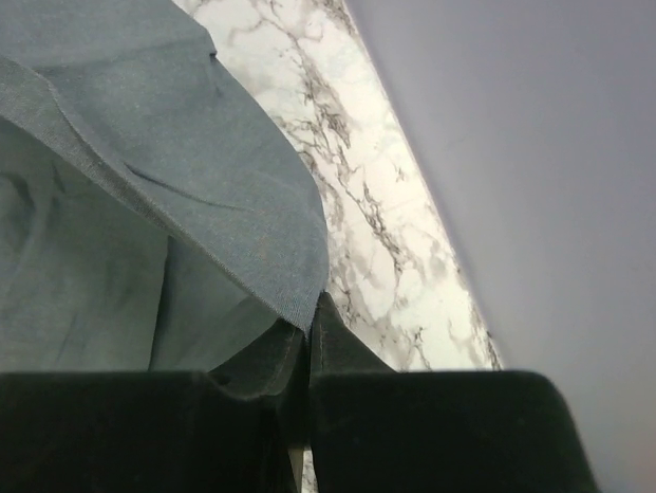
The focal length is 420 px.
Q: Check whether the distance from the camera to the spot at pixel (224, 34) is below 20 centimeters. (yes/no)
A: no
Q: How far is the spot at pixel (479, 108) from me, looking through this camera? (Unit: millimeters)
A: 388 millimeters
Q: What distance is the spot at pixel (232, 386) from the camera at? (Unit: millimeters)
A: 70 millimeters
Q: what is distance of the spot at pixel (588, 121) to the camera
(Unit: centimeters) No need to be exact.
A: 31 centimeters
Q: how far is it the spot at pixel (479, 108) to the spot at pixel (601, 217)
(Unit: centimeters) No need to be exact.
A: 14 centimeters
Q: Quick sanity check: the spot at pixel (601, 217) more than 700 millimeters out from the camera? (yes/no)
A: no
